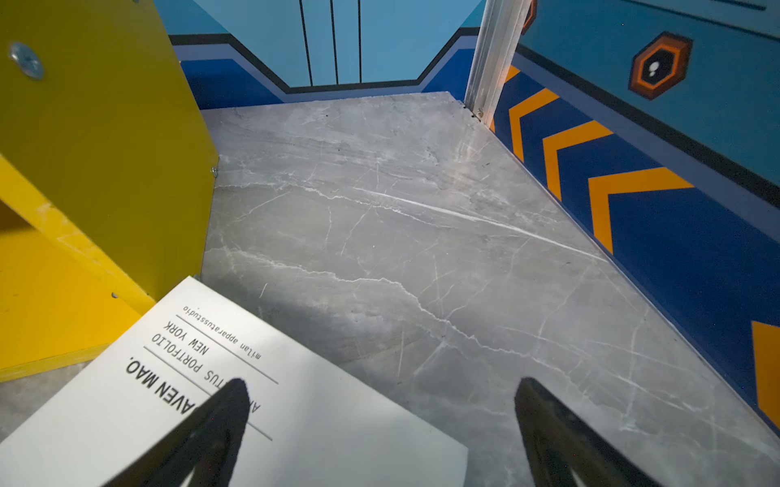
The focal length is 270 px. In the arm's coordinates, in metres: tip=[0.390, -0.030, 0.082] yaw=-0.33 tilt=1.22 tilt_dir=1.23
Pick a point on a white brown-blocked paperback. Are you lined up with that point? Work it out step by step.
White brown-blocked paperback: at (316, 421)
Where the gripper would land, going straight down: (375, 423)
Gap right in the picture: about -0.027 m
Gap up in the picture: about 0.000 m
Picture right, in the arm's axes = (cos(yaw), sin(yaw)) = (cos(-0.33), sin(-0.33)) = (0.946, -0.324)
Picture up, in the arm's axes = (-sin(yaw), cos(yaw)) = (0.324, 0.946)
Move = gap right * picture right + gap up * picture up = -0.027 * (0.946, -0.324) + 0.000 * (0.324, 0.946) = (-0.026, 0.009) m
Goal = tip + move = (0.390, -0.030) + (-0.026, 0.009) = (0.364, -0.021) m
Distance to move = sqrt((-0.026)^2 + 0.009^2) = 0.028 m
Lined up (within 0.02 m)? 0.028 >= 0.02, so no
